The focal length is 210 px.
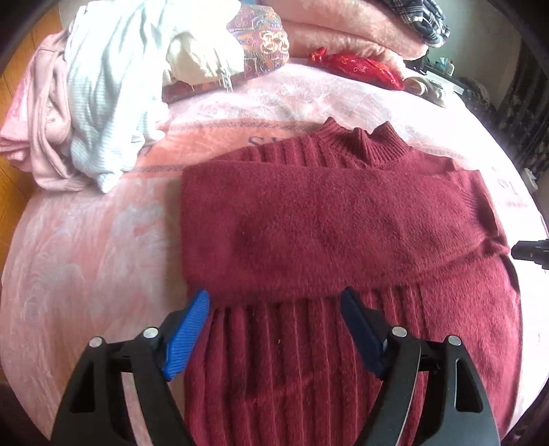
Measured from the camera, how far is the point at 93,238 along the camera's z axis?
0.22m

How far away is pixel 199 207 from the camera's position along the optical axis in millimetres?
207

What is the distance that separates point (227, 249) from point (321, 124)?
260mm

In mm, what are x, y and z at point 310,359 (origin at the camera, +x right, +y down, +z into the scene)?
(30, 103, 149)

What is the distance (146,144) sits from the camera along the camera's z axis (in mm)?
298

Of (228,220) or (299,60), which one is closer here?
(228,220)

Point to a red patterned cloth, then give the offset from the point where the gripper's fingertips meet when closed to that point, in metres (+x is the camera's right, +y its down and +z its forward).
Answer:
[357, 67], offset (0.241, -0.514, 0.302)

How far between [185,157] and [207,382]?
288 mm

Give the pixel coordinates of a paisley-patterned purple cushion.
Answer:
(260,37)

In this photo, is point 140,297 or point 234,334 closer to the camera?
point 234,334

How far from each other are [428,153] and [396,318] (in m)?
0.28

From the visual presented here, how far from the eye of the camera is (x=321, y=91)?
39.1cm

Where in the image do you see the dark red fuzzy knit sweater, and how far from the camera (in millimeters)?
[326, 223], 198 millimeters

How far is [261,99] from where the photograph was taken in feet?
1.18

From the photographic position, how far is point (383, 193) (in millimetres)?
214

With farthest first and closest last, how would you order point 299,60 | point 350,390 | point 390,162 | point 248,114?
point 299,60
point 248,114
point 390,162
point 350,390

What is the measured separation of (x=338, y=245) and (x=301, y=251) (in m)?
0.04

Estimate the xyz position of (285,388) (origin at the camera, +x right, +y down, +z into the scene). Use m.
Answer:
(0.009, 0.126, 0.138)

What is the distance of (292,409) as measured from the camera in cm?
12.8

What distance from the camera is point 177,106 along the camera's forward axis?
14.72 inches
